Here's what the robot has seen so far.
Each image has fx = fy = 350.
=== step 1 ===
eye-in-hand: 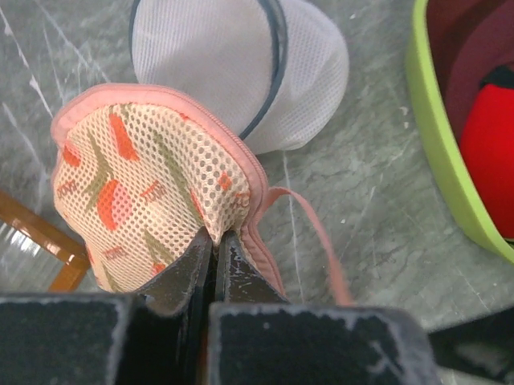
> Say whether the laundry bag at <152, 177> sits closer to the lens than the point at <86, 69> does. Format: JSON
{"estimate": true}
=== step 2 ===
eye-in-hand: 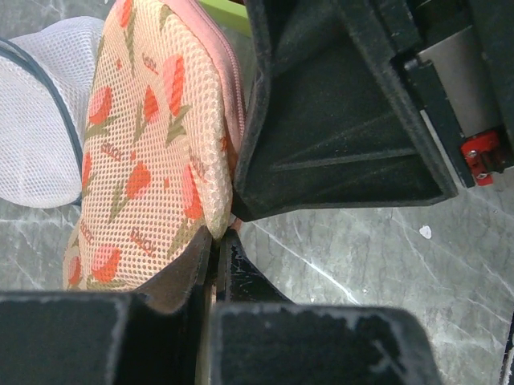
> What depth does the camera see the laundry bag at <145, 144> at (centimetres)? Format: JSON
{"estimate_cm": 18.8}
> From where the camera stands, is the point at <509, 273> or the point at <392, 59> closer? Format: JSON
{"estimate": "point at <392, 59>"}
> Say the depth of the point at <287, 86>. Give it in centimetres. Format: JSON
{"estimate_cm": 8.9}
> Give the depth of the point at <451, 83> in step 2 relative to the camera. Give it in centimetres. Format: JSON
{"estimate_cm": 7.3}
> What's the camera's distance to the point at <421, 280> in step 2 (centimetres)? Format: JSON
{"estimate_cm": 28.8}
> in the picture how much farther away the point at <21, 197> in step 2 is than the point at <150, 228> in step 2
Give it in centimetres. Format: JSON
{"estimate_cm": 15.1}
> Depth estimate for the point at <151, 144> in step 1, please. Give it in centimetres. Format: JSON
{"estimate_cm": 14.0}
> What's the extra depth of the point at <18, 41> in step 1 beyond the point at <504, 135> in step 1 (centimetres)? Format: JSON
{"estimate_cm": 8.0}
